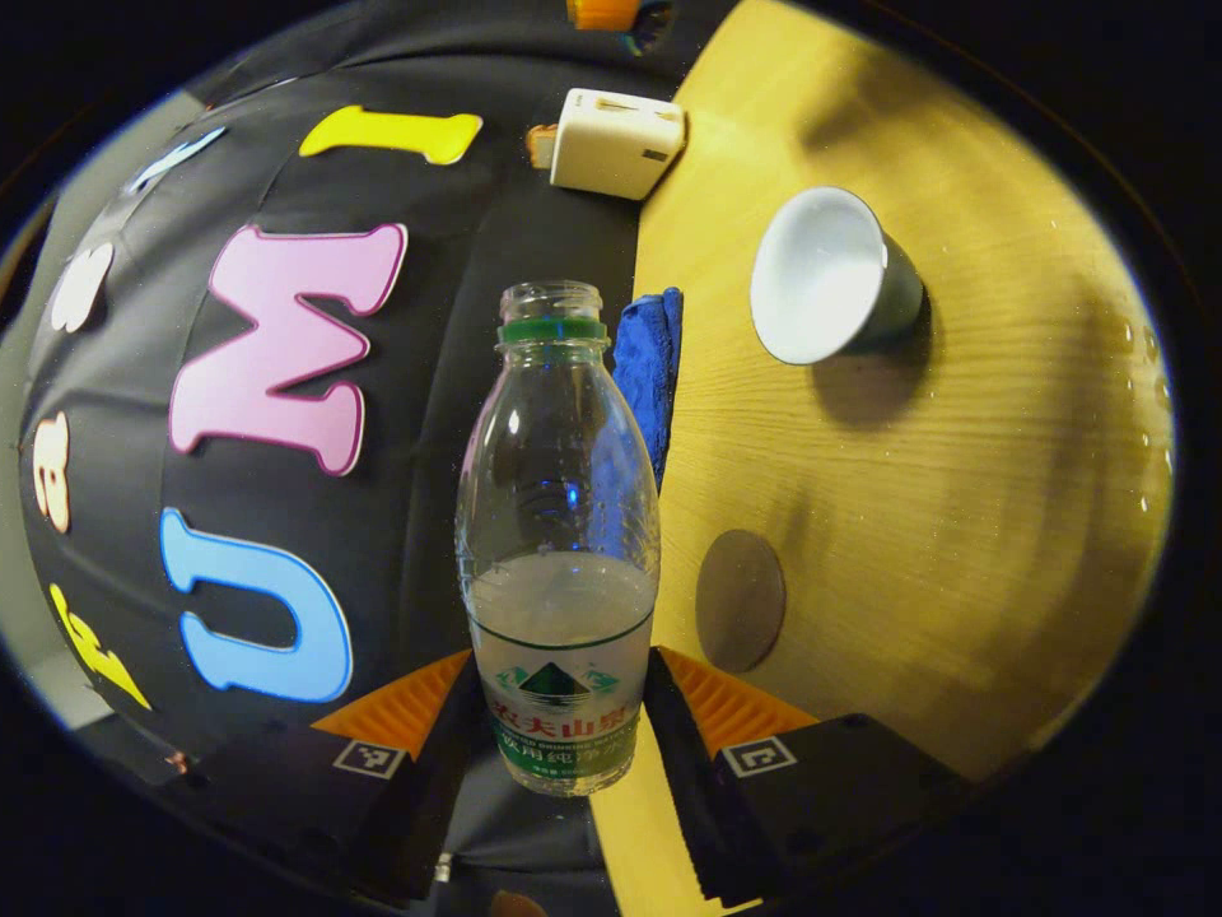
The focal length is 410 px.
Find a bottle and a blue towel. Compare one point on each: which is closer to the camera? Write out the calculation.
Bottle: pixel (555, 494), depth ≈ 9.6 cm
Blue towel: pixel (651, 320), depth ≈ 34.9 cm
Comparison: 9.6 < 34.9
Answer: bottle
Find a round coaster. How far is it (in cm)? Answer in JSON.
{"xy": [741, 577], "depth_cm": 19.2}
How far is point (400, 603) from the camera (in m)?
0.497
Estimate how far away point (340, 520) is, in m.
0.464
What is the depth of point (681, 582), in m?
0.265
